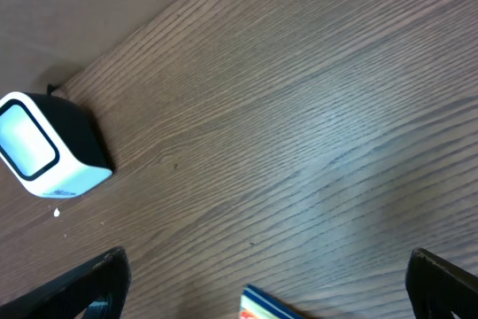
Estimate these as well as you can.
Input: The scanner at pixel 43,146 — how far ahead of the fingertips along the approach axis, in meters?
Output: 0.232 m
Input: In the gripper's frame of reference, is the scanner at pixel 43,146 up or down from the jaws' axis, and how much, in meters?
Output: Down: 0.053 m
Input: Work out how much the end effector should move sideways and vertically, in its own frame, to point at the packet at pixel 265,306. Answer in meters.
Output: Left: 0.003 m, down: 0.206 m
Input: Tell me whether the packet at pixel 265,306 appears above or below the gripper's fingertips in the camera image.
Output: Below
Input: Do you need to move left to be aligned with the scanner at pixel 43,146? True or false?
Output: True
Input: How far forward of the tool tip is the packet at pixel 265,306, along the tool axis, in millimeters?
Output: 146 mm
